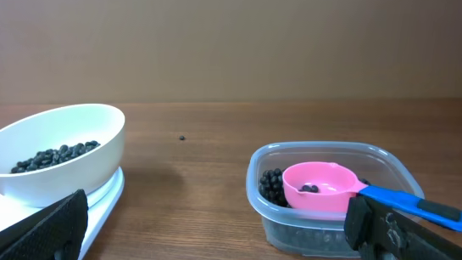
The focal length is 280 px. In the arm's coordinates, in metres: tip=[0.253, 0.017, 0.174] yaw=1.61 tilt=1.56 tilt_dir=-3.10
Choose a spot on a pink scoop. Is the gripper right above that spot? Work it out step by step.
Pink scoop: at (330, 176)
Where the gripper would land: below the image
Error right in the image ≈ 0.112 m
Error up in the image ≈ 0.174 m
Image right, in the arm's axes = (cos(yaw), sin(yaw)) = (cos(1.61), sin(1.61)) = (-0.039, 0.999)
Image up, in the arm's axes = (-sin(yaw), cos(yaw)) = (-0.999, -0.039)
Move = error right * image right + error up * image up = 0.112 * (-0.039, 0.999) + 0.174 * (-0.999, -0.039) = (-0.178, 0.105) m
Target = tip + move = (0.253, 0.017) + (-0.178, 0.105) = (0.075, 0.122) m
Length of the move = sqrt((-0.178)^2 + 0.105^2) = 0.207 m
Lined up (within 0.02 m)? 0.207 >= 0.02, so no
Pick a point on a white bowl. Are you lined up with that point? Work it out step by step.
White bowl: at (69, 125)
Where the gripper would land: below the image
Error right in the image ≈ -0.231 m
Error up in the image ≈ 0.282 m
Image right, in the arm's axes = (cos(yaw), sin(yaw)) = (cos(1.61), sin(1.61)) = (-0.039, 0.999)
Image up, in the arm's axes = (-sin(yaw), cos(yaw)) = (-0.999, -0.039)
Move = error right * image right + error up * image up = -0.231 * (-0.039, 0.999) + 0.282 * (-0.999, -0.039) = (-0.273, -0.242) m
Target = tip + move = (0.253, 0.017) + (-0.273, -0.242) = (-0.020, -0.225) m
Length of the move = sqrt((-0.273)^2 + (-0.242)^2) = 0.365 m
Lined up (within 0.02 m)? 0.365 >= 0.02, so no
